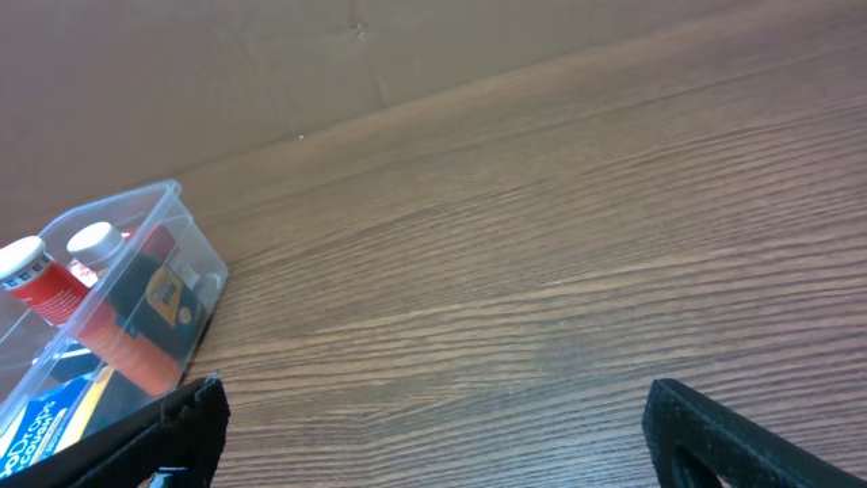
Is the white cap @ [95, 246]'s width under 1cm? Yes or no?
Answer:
No
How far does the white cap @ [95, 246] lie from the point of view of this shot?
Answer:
29.8cm
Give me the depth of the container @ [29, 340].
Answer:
35.5cm
